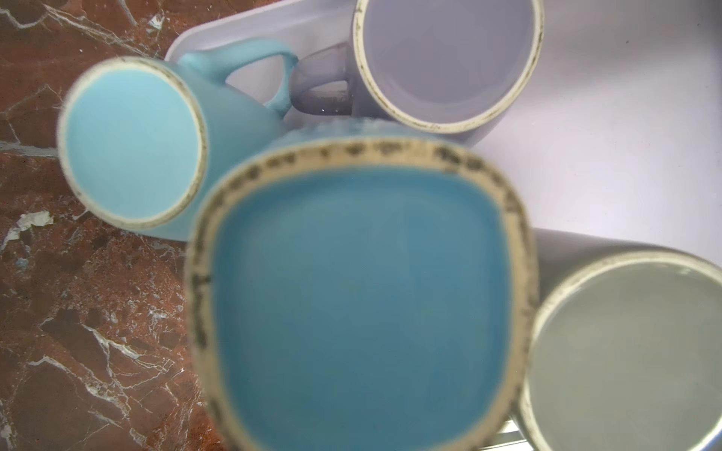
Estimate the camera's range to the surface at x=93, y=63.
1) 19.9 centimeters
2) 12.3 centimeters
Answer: 1
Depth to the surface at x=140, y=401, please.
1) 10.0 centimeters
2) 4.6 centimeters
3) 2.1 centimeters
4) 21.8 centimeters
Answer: 4
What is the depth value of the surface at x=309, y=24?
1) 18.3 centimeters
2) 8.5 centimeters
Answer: 1
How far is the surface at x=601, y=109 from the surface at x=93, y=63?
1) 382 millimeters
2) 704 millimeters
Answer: 1
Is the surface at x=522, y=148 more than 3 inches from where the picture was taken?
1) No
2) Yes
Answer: 2
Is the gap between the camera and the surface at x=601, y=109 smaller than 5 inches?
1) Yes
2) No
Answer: 2
